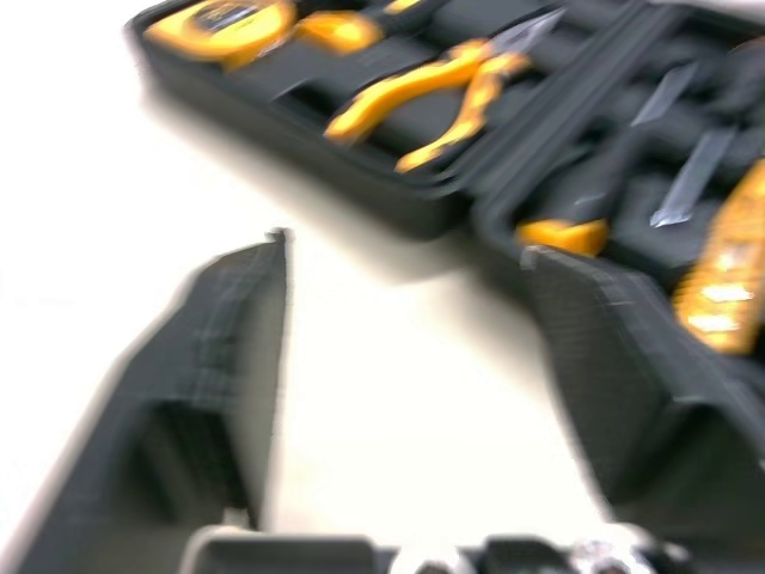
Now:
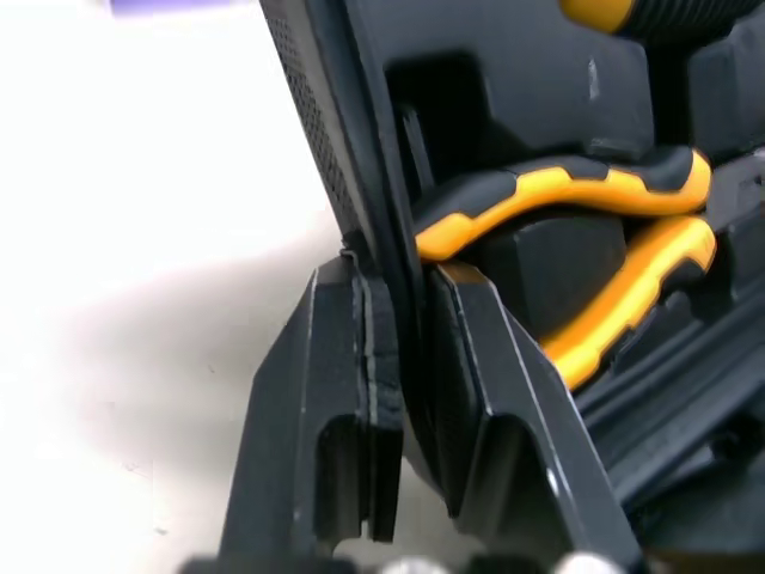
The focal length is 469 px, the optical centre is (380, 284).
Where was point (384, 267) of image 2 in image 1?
moved
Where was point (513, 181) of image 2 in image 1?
out of view
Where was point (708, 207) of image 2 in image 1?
out of view
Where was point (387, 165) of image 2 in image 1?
moved
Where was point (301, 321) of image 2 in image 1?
on the gripper
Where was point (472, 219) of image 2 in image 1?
out of view
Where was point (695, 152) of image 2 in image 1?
out of view
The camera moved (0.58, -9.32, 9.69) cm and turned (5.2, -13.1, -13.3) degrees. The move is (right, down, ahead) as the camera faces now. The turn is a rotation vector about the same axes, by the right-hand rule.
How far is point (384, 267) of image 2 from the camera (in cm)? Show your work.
Same point in image 1: it moved, so can't triangulate
Estimated depth: about 7.5 cm
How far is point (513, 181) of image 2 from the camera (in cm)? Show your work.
Same point in image 1: out of view, so can't triangulate
Estimated depth: about 8.5 cm
